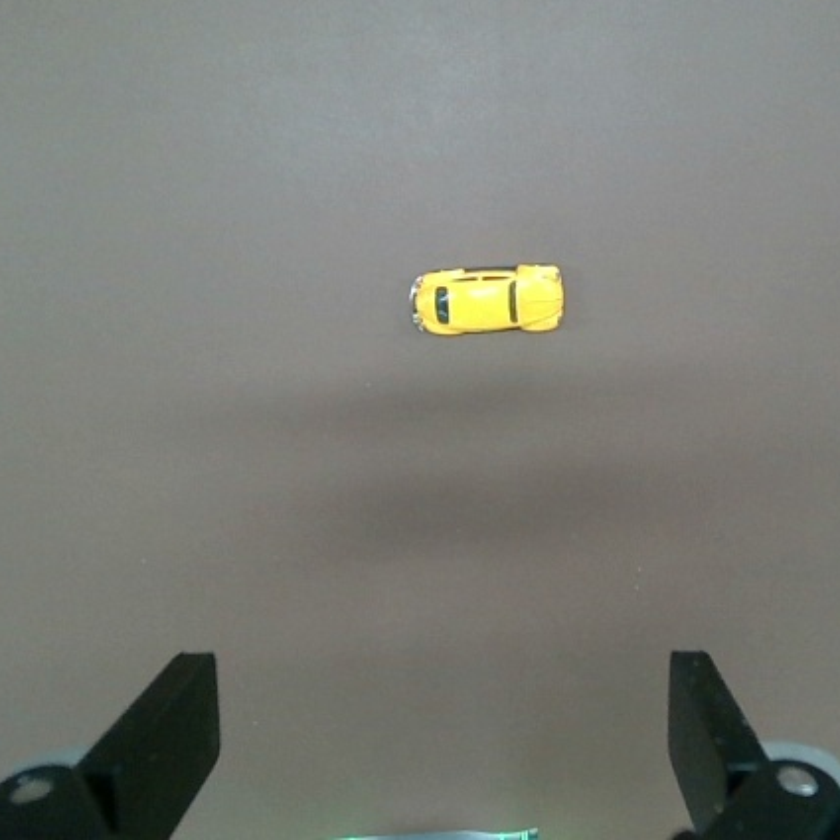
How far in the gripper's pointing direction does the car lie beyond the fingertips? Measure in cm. Around 37.4 centimetres.
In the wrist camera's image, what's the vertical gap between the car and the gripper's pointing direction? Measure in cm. Up 8.0 centimetres.
